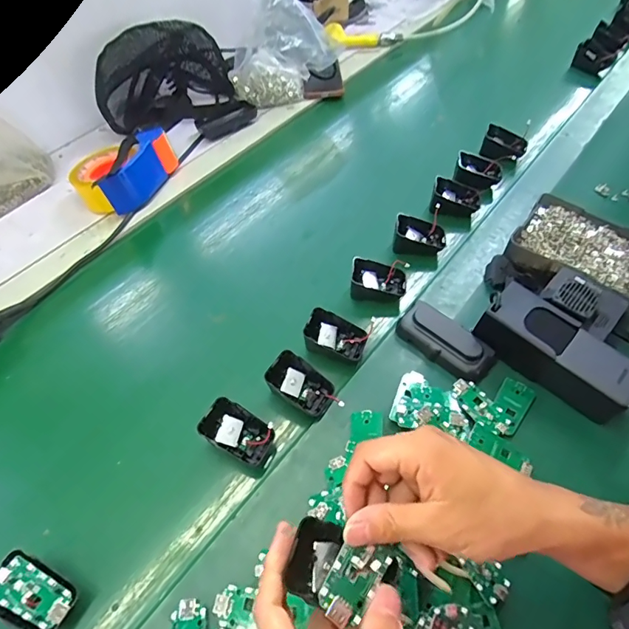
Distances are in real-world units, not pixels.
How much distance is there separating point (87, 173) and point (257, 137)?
300 mm

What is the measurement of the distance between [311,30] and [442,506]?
76.3 centimetres

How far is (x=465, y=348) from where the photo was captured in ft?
1.560

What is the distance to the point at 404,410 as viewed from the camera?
0.445 m

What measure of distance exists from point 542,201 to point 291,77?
1.633 feet

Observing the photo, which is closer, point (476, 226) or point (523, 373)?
point (523, 373)

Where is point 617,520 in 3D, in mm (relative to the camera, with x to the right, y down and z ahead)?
(182, 124, 269)

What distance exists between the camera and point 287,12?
0.734 meters

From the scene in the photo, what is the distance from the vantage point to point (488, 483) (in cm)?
26.1

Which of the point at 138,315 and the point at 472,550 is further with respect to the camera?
the point at 138,315

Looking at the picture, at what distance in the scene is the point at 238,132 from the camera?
0.802 metres

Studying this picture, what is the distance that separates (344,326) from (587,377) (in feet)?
0.812

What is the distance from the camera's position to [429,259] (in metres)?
0.603

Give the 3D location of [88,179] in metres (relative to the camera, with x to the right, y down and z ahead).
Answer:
(-0.340, -0.202, 0.671)

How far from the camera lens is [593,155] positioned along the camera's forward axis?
875mm

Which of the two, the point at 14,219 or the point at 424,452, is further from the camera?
the point at 14,219

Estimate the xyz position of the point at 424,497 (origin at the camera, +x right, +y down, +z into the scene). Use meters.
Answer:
(0.069, 0.114, 0.279)

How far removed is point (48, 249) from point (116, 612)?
19.24 inches

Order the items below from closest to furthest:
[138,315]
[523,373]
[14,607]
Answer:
[14,607] → [523,373] → [138,315]

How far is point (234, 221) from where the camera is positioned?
66.2 cm

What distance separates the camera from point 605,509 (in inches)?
10.77

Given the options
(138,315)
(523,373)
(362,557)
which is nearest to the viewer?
(362,557)

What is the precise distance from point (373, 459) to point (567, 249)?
0.433m
